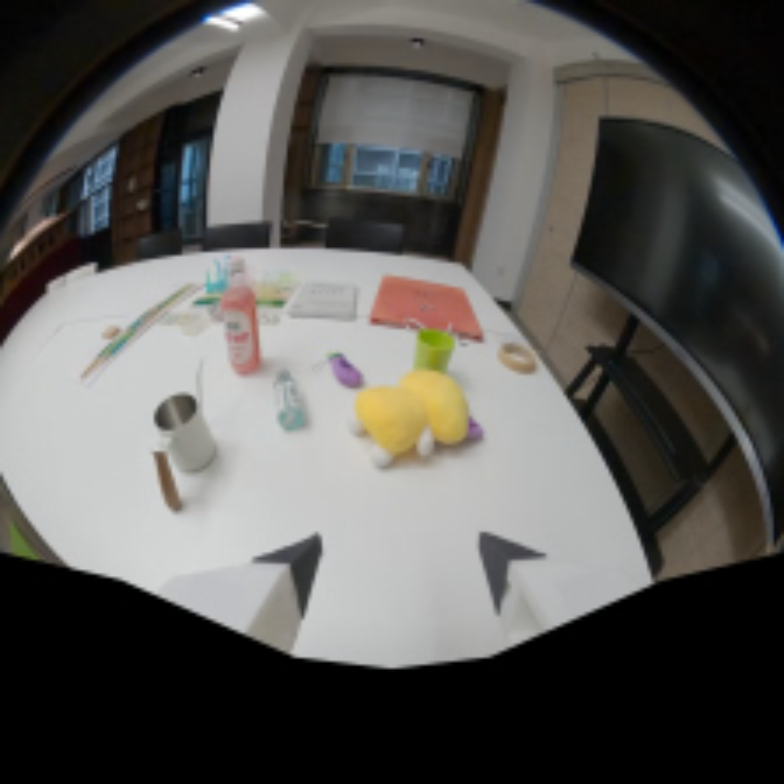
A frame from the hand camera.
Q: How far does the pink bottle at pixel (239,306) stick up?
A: 20.0cm.
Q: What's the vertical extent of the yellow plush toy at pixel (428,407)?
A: 8.8cm.
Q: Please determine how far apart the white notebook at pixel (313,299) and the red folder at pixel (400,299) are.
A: 25.5cm.
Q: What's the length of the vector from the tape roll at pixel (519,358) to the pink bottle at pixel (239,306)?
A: 63.8cm.
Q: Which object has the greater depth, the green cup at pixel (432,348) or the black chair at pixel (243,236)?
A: The black chair.
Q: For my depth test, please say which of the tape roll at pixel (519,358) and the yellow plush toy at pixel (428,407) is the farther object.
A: The tape roll.
